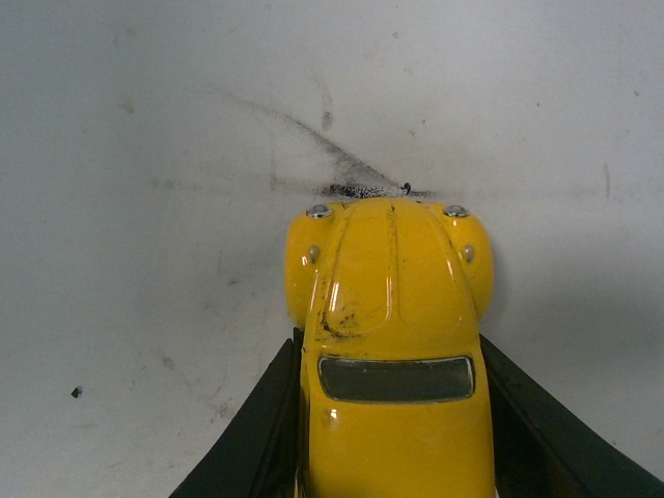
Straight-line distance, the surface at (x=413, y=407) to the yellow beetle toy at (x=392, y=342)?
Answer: 0.013m
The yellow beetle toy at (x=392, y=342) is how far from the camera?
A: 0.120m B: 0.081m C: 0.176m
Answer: B: 0.081m
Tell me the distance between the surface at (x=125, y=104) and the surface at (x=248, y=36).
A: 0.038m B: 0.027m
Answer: A: 0.038m
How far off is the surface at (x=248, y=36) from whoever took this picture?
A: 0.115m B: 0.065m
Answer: A: 0.115m
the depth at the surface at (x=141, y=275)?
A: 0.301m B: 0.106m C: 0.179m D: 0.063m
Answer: B: 0.106m
